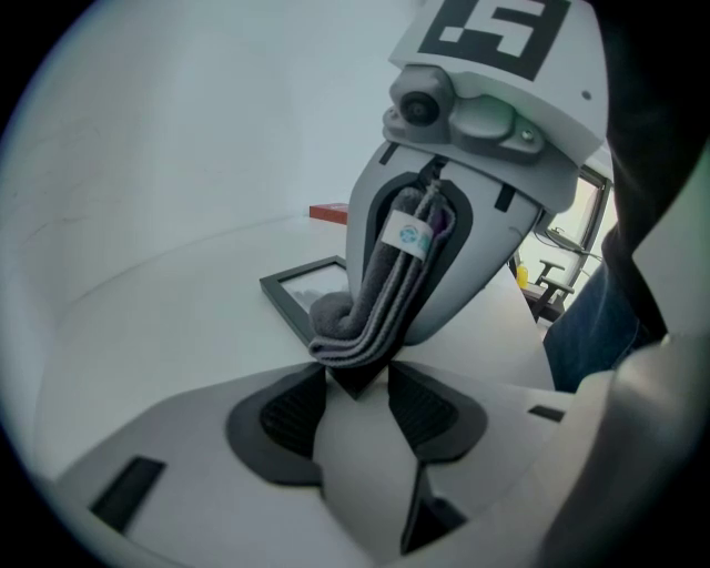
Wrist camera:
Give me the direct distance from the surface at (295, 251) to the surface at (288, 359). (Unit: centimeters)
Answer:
20.2 centimeters.
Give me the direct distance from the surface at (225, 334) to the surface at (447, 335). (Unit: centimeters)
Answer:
20.2 centimeters.
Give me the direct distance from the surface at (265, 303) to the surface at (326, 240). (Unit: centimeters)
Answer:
21.1 centimeters.
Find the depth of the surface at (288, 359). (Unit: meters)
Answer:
0.110 meters.
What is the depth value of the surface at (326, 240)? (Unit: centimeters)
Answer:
33.4 centimeters.
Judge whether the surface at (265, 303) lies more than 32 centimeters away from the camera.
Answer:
No.
